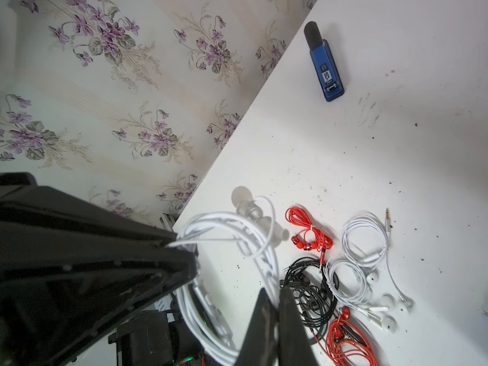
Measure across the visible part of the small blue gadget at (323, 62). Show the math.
True size ≈ 15.3 cm
Edges: (309, 21), (336, 98)
Size in pixels = sqrt((336 - 309)^2 + (98 - 21)^2) = 82 px
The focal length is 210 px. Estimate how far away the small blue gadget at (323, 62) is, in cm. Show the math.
Distance from the camera = focal length * true size / size in pixels = 210 * 15.3 / 82 = 39.2 cm
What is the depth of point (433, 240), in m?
0.26
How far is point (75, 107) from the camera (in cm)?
37.5
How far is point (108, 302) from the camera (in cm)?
9.0
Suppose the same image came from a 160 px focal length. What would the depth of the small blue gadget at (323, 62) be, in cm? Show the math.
Distance from the camera = focal length * true size / size in pixels = 160 * 15.3 / 82 = 29.9 cm
